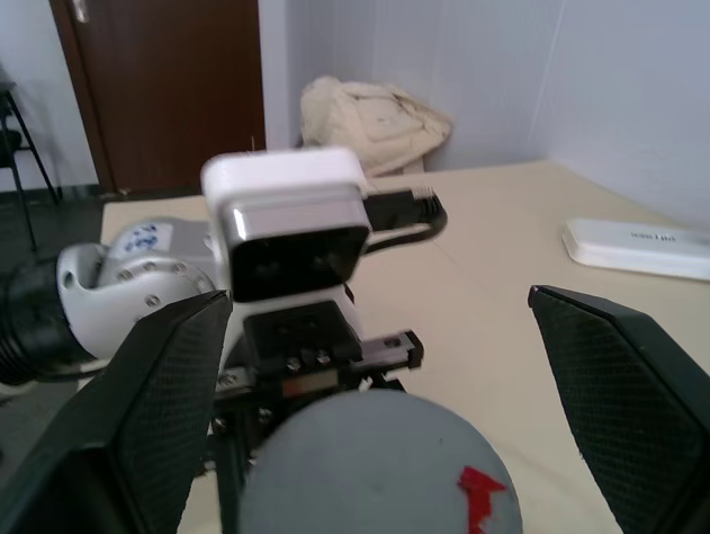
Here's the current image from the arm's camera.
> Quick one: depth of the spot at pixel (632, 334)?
7.3 cm
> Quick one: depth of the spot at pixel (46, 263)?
20.9 cm
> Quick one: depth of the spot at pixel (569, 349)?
8.8 cm
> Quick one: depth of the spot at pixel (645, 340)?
7.1 cm
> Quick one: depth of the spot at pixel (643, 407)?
6.8 cm
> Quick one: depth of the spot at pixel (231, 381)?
14.1 cm
